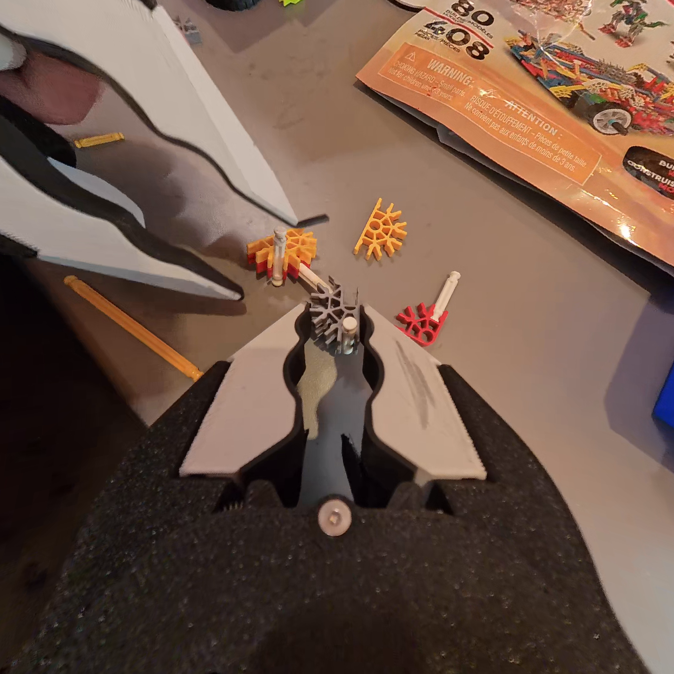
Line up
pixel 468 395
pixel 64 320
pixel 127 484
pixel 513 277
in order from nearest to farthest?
pixel 127 484 → pixel 468 395 → pixel 64 320 → pixel 513 277

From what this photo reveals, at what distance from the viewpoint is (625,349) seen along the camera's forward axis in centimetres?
16.4

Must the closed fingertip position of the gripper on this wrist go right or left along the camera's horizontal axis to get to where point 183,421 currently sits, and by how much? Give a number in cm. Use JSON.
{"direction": "left", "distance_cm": 4.0}

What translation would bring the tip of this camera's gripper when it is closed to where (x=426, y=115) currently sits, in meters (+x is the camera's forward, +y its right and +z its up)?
(0.025, 0.056, 0.124)

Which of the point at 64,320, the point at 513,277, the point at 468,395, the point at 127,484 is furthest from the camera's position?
the point at 513,277

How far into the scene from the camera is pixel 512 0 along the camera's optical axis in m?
0.218

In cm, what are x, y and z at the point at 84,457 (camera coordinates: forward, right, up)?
(11.5, -10.2, -4.9)

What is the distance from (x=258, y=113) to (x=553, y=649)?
0.815ft

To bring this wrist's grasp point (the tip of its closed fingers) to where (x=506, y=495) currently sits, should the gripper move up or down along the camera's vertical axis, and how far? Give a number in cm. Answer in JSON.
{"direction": "down", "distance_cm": 4.8}

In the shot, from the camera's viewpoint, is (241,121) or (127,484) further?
(241,121)

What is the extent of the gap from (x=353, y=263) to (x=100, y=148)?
0.541 feet

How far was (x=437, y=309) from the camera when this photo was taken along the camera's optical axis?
15.5 centimetres

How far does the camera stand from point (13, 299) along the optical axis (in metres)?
0.131

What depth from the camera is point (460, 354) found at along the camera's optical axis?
156mm

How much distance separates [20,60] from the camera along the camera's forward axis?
0.299 feet

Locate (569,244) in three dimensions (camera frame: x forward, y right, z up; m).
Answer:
(0.177, 0.146, 0.058)

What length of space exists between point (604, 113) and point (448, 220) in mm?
139

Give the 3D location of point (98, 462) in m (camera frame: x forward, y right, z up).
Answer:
(0.115, -0.097, -0.051)

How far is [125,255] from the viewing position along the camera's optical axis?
3.79 inches

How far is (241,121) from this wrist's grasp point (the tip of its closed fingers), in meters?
0.140

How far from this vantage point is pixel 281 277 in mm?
150

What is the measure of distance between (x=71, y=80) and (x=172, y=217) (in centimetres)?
6.3

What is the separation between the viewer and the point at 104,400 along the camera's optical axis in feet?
0.416

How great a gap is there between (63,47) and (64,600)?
0.384ft

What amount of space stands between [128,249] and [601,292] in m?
0.242

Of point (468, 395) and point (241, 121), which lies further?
point (241, 121)

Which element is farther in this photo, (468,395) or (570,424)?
(570,424)
